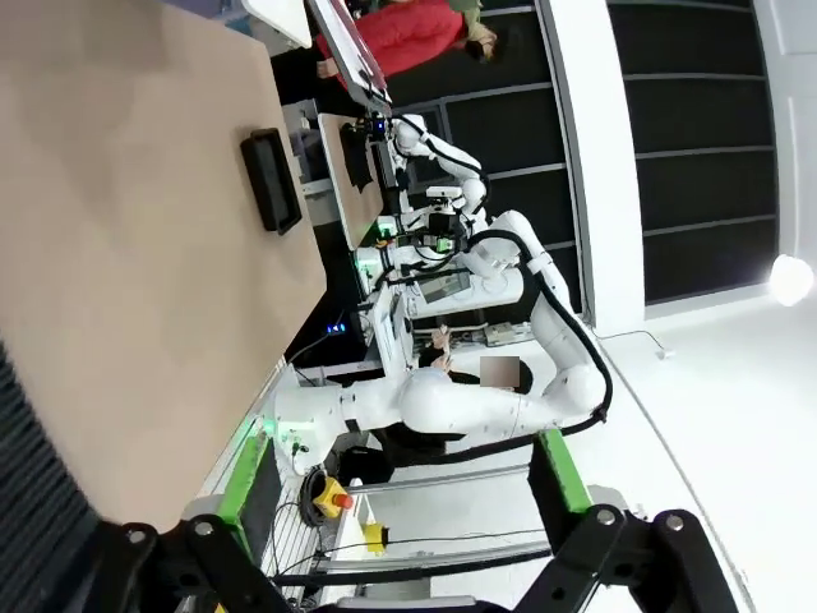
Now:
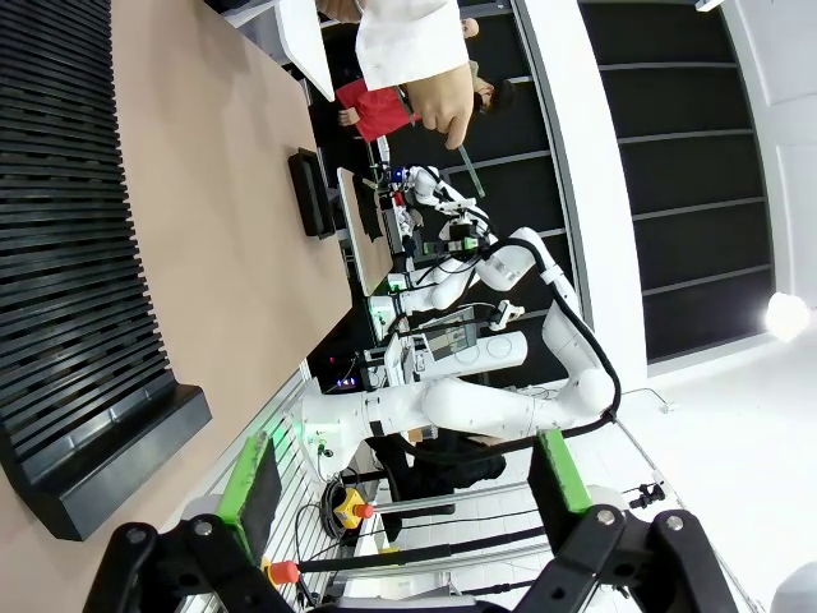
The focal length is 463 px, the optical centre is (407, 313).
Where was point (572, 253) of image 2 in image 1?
[572, 188]
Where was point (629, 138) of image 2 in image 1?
[636, 75]
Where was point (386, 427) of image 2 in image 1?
[362, 424]
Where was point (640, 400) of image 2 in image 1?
[636, 342]
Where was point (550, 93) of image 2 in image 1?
[553, 24]
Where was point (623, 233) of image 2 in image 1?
[625, 172]
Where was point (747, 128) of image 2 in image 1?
[759, 74]
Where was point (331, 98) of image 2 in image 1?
[307, 46]
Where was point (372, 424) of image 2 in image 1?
[347, 422]
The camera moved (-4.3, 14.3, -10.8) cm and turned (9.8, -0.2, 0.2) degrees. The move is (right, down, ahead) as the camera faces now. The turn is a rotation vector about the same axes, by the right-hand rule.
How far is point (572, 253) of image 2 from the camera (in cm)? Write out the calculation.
In image 1: (572, 188)
Lens distortion: too large to triangulate
Depth by eye ≈ 489.4 cm
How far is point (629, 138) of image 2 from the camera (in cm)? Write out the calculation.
In image 1: (636, 75)
Lens distortion: too large to triangulate
Depth by eye ≈ 441.8 cm
